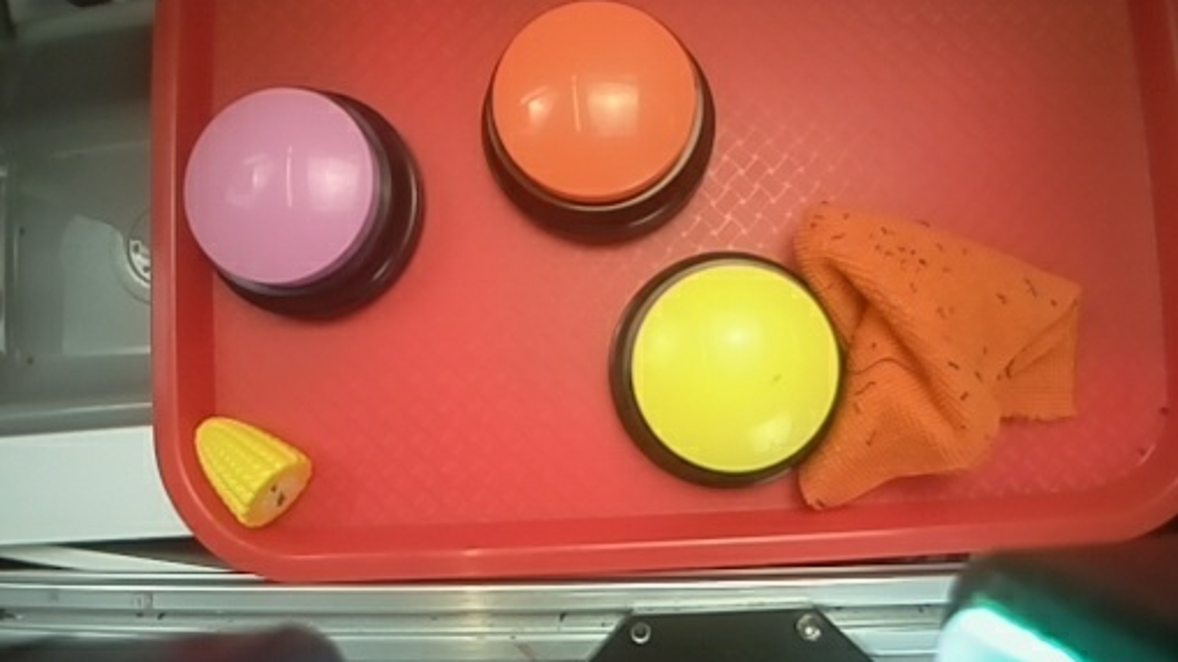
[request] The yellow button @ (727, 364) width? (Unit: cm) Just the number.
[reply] 8.2
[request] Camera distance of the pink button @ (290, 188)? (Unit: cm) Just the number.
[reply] 26.1
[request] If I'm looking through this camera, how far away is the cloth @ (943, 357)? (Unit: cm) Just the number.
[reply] 27.3
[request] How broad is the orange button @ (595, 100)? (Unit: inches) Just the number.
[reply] 3.1
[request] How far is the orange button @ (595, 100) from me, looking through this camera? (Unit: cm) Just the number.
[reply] 26.7
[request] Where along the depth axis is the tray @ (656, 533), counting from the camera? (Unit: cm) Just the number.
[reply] 28.4
